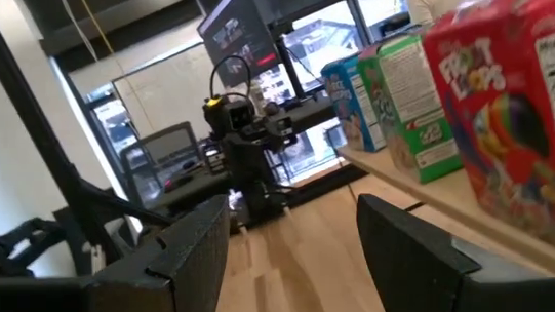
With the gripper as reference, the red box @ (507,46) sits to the right.
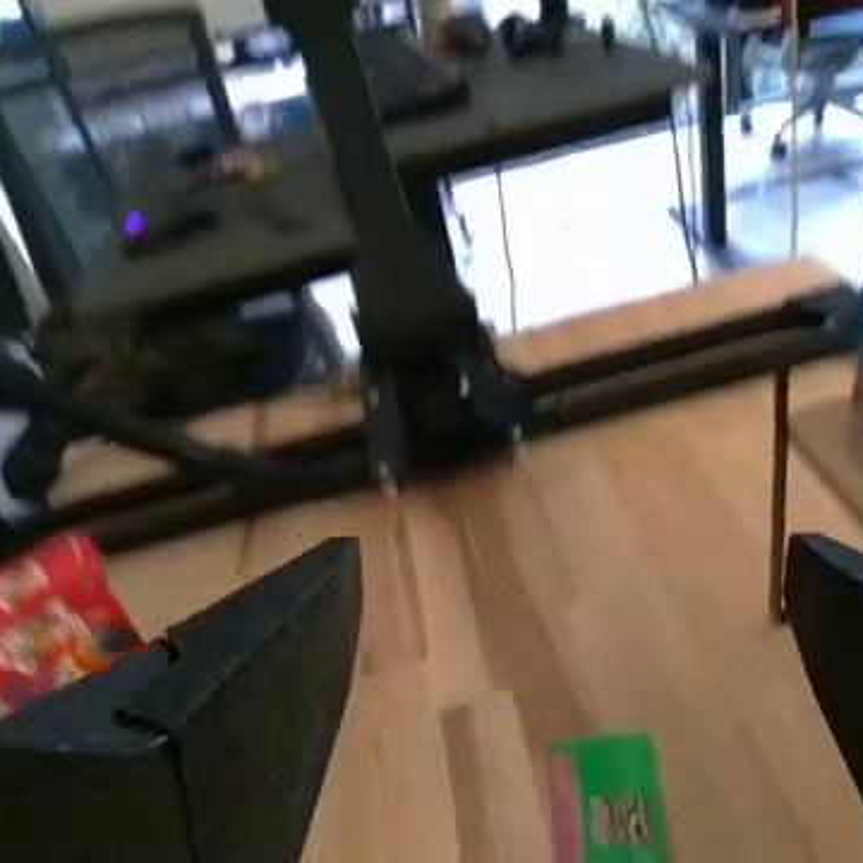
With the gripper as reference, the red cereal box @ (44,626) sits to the left.
